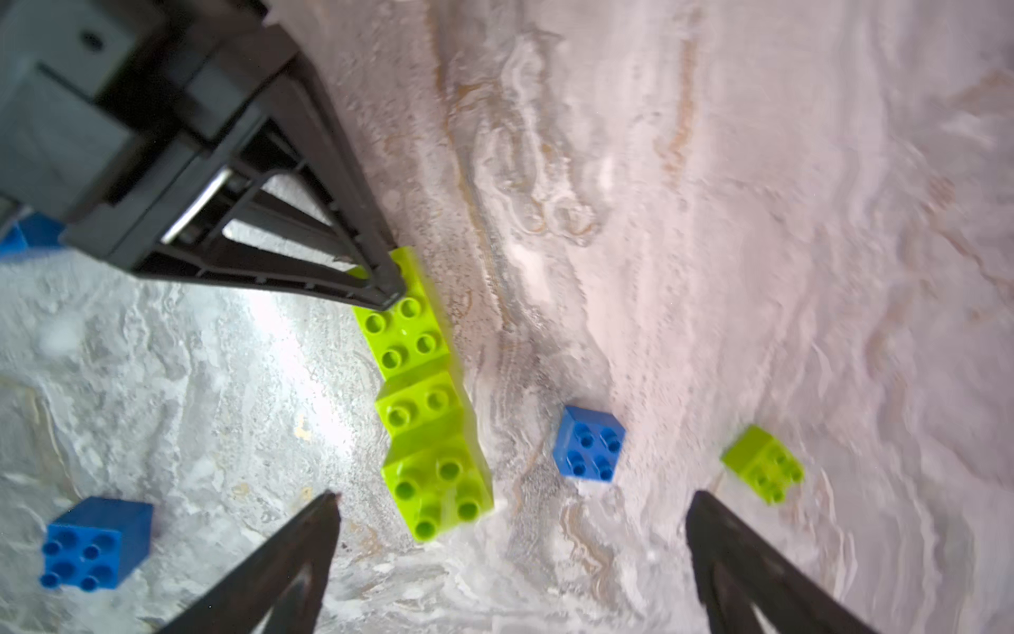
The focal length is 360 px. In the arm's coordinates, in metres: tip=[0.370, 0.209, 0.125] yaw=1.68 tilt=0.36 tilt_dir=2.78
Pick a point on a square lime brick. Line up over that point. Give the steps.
Square lime brick: at (438, 478)
Where the gripper would land: (476, 373)
Offset right in the picture ≈ -0.020 m
Offset up in the picture ≈ -0.009 m
Picture right, in the arm's axes = (cos(yaw), sin(yaw)) = (cos(1.68), sin(1.68)) = (-0.109, 0.994)
Picture up, in the arm's axes = (-sin(yaw), cos(yaw)) = (-0.994, -0.109)
Move = offset right · picture right + offset up · picture up = -0.020 · (-0.109, 0.994) + (-0.009) · (-0.994, -0.109) = (0.011, -0.019) m
New position = tip + move = (0.370, 0.209) + (0.011, -0.019) = (0.381, 0.190) m
Length of the move = √(0.011² + (-0.019)²) = 0.022 m
Lined up before the move (within 0.02 m)? 0.022 ≥ 0.02, so no
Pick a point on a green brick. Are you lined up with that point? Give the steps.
Green brick: at (758, 456)
Where the gripper would land: (476, 373)
Offset right in the picture ≈ 0.169 m
Offset up in the picture ≈ -0.049 m
Picture right, in the arm's axes = (cos(yaw), sin(yaw)) = (cos(1.68), sin(1.68)) = (-0.109, 0.994)
Picture up, in the arm's axes = (-sin(yaw), cos(yaw)) = (-0.994, -0.109)
Move = offset right · picture right + offset up · picture up = 0.169 · (-0.109, 0.994) + (-0.049) · (-0.994, -0.109) = (0.030, 0.173) m
New position = tip + move = (0.370, 0.209) + (0.030, 0.173) = (0.400, 0.382) m
Length of the move = √(0.030² + 0.173²) = 0.176 m
Lined up (within 0.02 m)? 0.176 ≥ 0.02, so no
